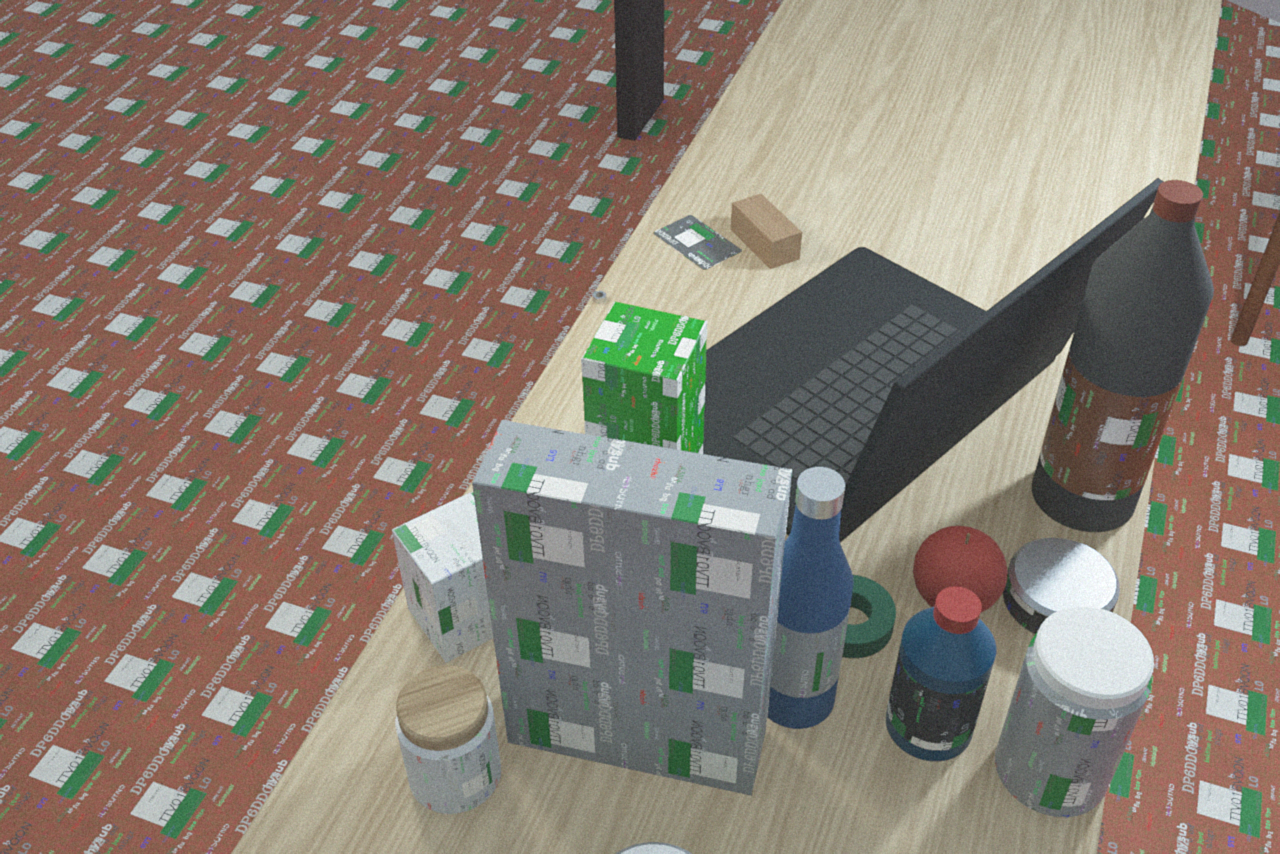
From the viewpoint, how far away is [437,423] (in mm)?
2139

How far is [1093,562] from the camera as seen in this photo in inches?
41.80

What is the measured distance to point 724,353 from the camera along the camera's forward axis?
1.282 meters

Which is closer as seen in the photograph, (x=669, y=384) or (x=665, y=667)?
(x=665, y=667)

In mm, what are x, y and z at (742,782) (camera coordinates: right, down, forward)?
(72, 250, 945)

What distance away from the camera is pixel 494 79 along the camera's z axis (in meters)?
2.916

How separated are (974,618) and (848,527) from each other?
0.229 meters

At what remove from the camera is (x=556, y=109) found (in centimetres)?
282.4

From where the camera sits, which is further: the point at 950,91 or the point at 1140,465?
the point at 950,91

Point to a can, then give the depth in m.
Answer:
(1057, 581), 1.048 m

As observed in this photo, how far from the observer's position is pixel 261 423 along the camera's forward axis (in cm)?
214.2

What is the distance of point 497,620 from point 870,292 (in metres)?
0.623

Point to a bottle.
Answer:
(940, 677)

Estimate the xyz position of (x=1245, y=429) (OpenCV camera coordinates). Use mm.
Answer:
(952, 4, 2113)

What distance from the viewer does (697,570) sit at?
2.621 ft

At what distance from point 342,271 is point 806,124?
1110 millimetres

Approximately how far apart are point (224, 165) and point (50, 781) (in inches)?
54.88

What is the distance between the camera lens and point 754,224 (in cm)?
139.3

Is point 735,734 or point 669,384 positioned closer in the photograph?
point 735,734
